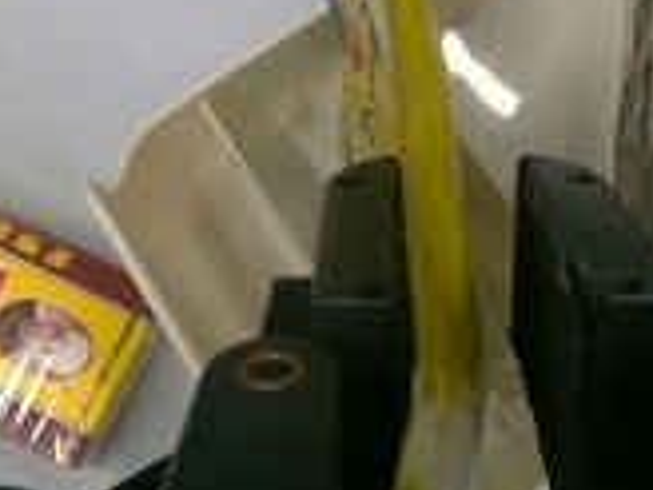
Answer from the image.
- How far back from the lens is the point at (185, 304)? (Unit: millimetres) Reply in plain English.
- The camera is separated from the point at (185, 304) by 236 millimetres.
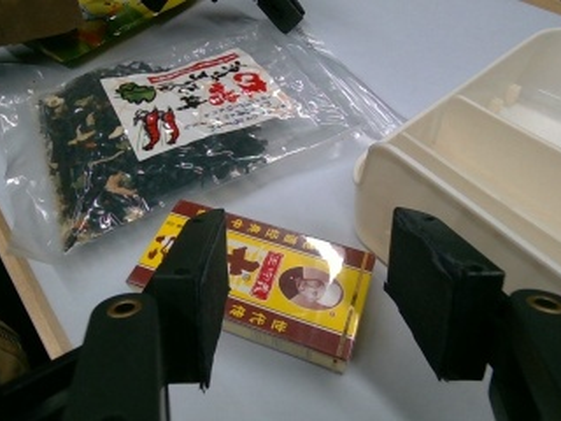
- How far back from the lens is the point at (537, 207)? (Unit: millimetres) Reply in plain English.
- The camera is separated from the point at (537, 207) by 216 millimetres.
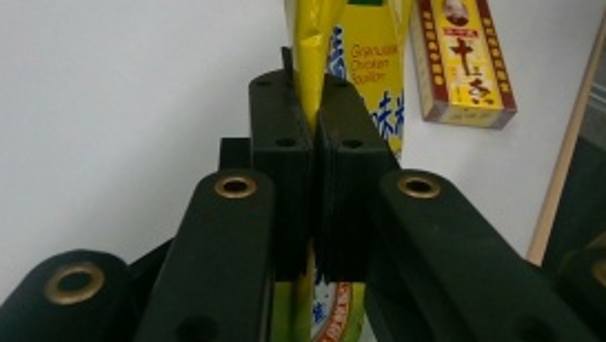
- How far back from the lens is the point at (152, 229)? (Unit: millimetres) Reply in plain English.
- The camera is separated from the point at (152, 229) by 281 millimetres.
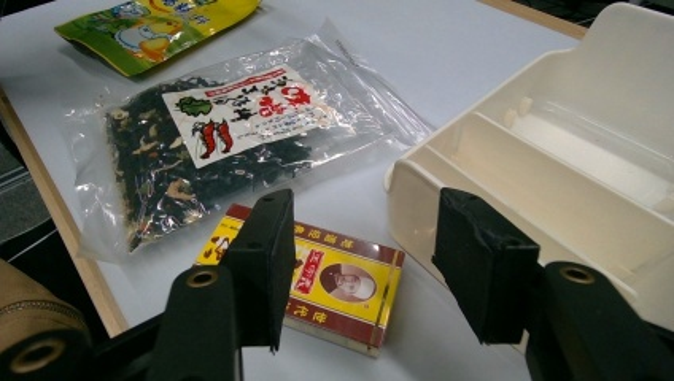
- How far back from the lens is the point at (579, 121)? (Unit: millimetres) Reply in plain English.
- The camera is separated from the point at (579, 121) by 299 millimetres.
